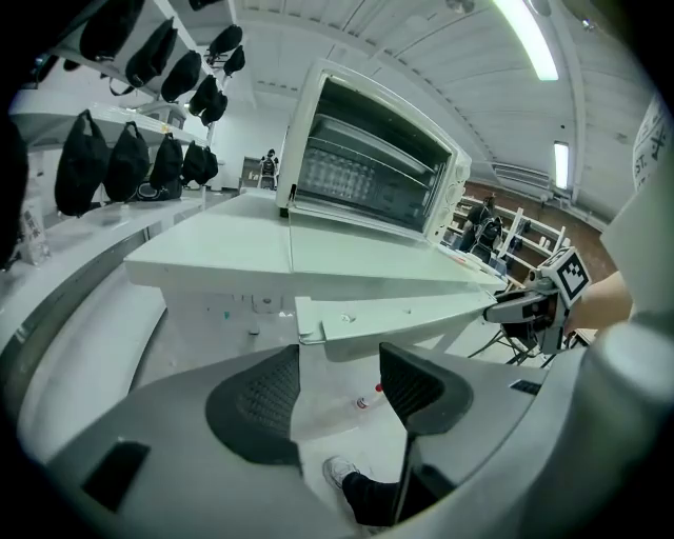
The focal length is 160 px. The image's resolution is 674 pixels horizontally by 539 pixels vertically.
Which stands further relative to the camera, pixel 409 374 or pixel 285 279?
pixel 285 279

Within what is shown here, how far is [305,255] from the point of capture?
0.480 feet

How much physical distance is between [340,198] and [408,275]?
9.63 inches

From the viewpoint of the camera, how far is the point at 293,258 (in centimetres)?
13.5

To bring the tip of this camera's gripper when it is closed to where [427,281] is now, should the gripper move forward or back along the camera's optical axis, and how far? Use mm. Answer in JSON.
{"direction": "forward", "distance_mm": 32}

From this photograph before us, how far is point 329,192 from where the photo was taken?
1.007 ft

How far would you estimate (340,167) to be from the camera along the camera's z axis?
28.8cm

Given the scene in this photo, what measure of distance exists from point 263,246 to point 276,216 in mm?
142

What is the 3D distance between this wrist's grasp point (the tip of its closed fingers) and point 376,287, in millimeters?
60

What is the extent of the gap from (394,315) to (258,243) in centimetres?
13.8

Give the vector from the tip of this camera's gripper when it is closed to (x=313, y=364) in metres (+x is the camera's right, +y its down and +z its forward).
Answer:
(-0.136, 0.455, 0.640)

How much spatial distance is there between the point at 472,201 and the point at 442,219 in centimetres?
438.8

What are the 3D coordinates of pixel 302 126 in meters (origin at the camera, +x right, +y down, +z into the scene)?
(-0.052, -0.211, 0.189)

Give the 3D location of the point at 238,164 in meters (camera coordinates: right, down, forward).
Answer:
(-2.624, -2.727, 3.372)

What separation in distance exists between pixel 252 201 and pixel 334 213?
0.234m

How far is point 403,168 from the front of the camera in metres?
0.319

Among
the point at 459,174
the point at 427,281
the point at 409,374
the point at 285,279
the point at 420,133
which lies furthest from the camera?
the point at 459,174

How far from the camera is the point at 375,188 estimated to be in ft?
1.089

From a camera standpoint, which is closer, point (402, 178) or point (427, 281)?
point (427, 281)

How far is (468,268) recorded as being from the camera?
337mm

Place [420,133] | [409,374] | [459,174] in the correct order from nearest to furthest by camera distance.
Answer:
[409,374] → [420,133] → [459,174]

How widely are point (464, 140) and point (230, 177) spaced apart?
222.22 inches

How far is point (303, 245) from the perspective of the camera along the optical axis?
164 millimetres

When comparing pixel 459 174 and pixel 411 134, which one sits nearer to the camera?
pixel 411 134

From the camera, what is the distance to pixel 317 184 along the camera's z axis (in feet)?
0.959

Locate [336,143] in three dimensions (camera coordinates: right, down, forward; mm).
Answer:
(-3, -237, 259)

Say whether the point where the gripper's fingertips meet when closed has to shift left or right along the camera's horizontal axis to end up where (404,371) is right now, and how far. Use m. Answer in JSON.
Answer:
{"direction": "right", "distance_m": 0.025}
